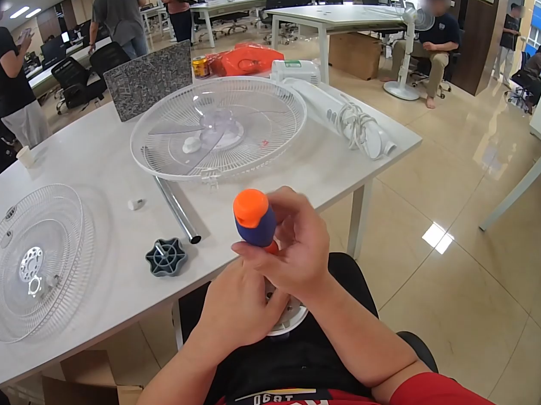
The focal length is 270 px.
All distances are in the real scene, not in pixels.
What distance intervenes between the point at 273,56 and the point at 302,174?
2.171ft

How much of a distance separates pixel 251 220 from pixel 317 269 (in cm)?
10.2

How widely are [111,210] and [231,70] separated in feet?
2.231

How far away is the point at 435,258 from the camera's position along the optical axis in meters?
1.233

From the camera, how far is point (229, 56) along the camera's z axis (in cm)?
91.8

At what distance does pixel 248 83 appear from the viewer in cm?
77.9

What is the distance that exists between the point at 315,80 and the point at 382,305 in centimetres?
100.4

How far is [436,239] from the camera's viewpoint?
1.305 metres

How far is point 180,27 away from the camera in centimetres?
424.3

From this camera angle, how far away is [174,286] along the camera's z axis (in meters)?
0.407

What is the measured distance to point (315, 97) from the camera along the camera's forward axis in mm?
669

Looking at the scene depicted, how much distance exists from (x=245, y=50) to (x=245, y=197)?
935mm

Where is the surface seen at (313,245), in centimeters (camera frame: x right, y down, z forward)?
(4.0, 4.1, 24.6)

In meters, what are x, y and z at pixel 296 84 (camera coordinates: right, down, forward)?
(0.073, -0.343, 0.709)

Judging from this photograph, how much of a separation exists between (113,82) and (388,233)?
1412 millimetres

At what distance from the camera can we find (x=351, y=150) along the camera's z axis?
60.7 centimetres

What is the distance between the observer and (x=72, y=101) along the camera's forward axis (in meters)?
2.210

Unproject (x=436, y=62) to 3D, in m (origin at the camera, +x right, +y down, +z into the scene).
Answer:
(1.703, -1.453, 2.040)
